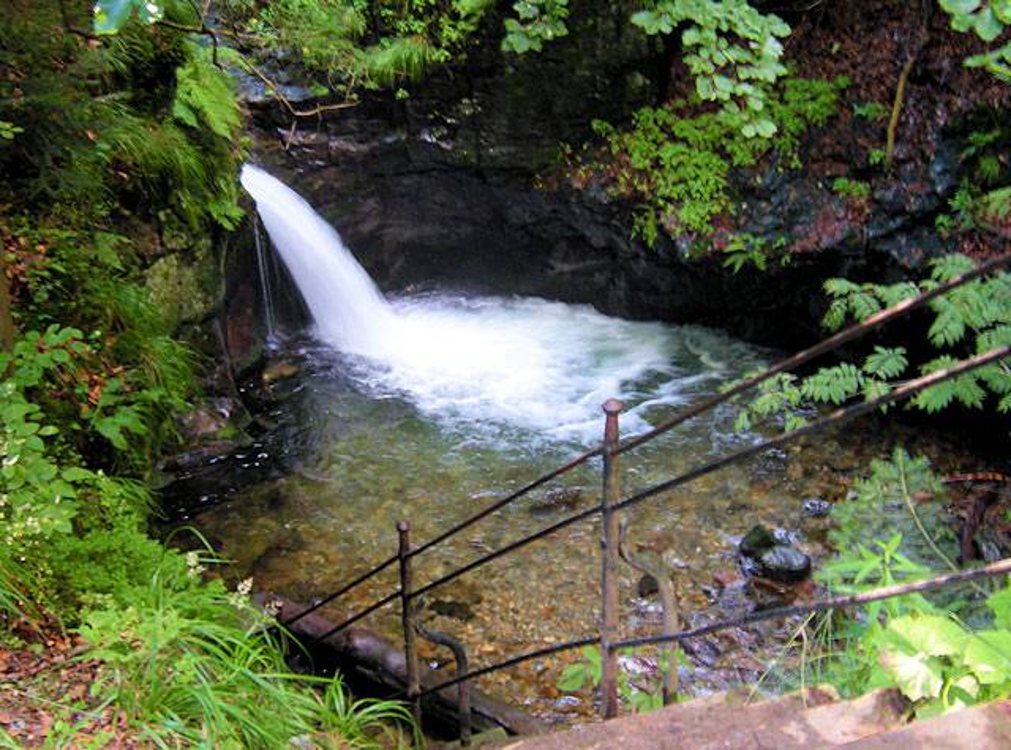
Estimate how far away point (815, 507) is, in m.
5.691
